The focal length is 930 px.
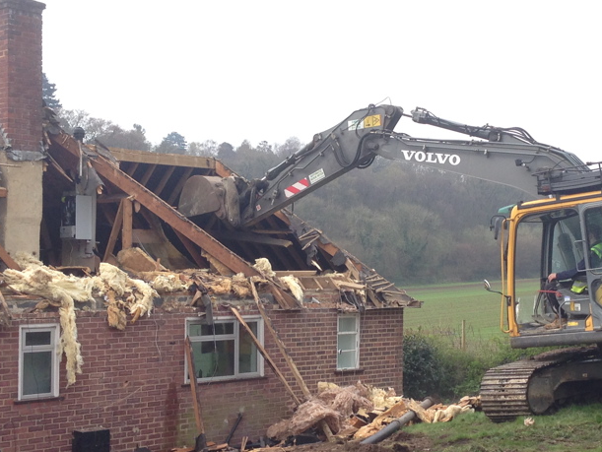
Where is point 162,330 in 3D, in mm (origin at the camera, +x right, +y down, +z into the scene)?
(-2269, 1712, 15303)

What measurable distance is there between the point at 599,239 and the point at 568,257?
3.19ft

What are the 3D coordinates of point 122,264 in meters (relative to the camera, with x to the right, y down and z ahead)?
(-3.04, 0.66, 16.06)

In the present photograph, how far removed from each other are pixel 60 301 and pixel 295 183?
16.5 ft

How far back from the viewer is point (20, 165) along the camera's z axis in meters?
15.4

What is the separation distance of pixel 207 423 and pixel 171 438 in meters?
0.73

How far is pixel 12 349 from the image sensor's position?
44.0ft

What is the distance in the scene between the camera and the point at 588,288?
12604mm

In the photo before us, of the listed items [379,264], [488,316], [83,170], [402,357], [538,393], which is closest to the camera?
[538,393]

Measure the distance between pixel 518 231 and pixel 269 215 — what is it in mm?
5775

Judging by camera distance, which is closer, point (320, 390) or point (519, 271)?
point (519, 271)

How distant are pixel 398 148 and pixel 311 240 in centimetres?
443

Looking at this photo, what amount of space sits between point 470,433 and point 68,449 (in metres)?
5.98

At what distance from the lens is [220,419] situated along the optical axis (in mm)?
15972

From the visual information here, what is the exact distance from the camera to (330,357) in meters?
17.7

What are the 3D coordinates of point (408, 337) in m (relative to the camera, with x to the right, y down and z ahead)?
(2.59, 2.69, 22.22)

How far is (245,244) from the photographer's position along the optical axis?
62.2 feet

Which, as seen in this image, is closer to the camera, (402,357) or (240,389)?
(240,389)

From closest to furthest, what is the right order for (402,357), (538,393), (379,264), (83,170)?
(538,393) → (83,170) → (402,357) → (379,264)

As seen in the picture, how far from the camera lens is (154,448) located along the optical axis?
15064 mm

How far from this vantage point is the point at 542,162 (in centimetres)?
1356

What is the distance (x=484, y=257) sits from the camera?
159 feet

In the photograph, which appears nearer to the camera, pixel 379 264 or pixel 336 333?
pixel 336 333
